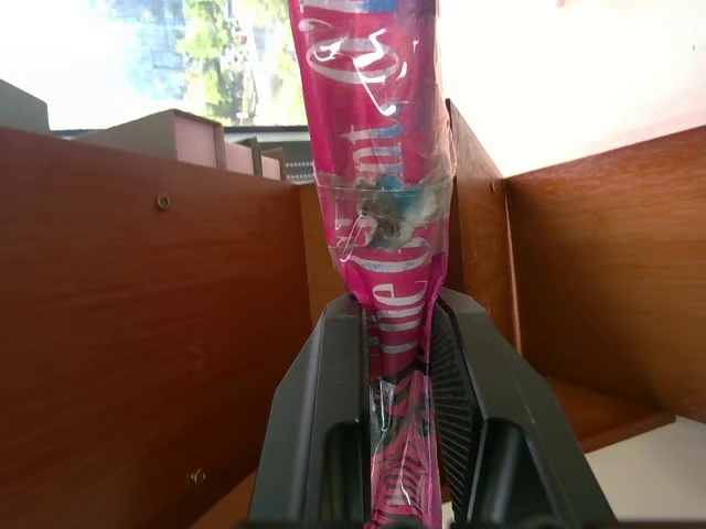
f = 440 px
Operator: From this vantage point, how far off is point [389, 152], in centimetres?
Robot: 7.3
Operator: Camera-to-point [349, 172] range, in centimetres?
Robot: 7.5
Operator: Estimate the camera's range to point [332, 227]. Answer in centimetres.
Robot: 8.2
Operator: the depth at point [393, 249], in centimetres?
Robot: 7.9
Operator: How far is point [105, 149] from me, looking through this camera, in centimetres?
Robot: 17.5
